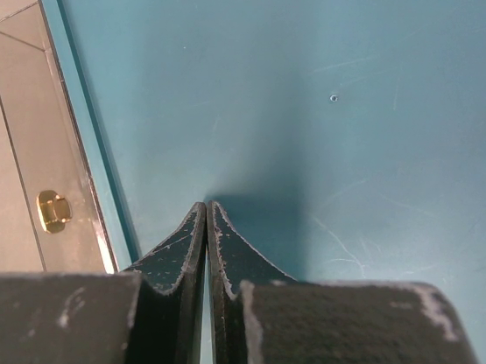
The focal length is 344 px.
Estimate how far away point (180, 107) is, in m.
0.147
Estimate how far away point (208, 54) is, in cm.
14.3
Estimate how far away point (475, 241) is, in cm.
11.6
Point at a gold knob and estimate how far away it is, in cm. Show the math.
Pixel: (54, 210)
Edge pixels: (49, 190), (59, 231)
Size in the image = sqrt((59 - 49)^2 + (231 - 190)^2) = 42 px
Actual size: about 4.2 cm
Depth = focal length * actual size / size in the image = 344 * 4.2 / 42 = 34.4 cm
